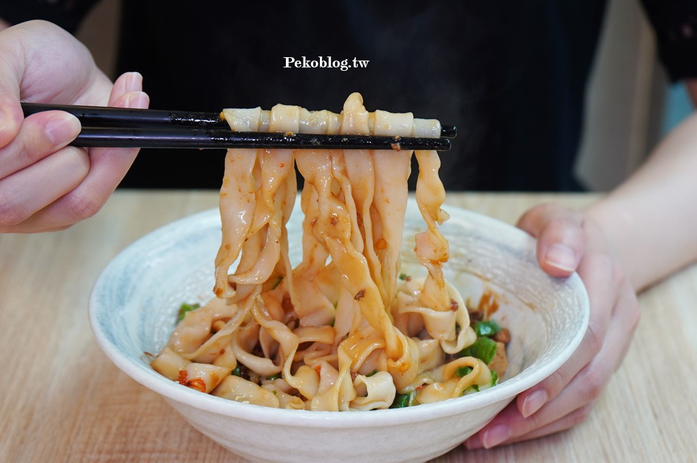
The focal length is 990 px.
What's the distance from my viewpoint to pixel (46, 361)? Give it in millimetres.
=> 496 mm.
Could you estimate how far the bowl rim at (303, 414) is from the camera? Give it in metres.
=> 0.358 m.
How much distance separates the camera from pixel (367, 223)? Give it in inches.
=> 17.2 in.
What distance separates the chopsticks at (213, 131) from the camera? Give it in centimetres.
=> 39.9 cm.
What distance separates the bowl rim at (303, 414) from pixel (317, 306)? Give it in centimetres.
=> 10.8 cm.
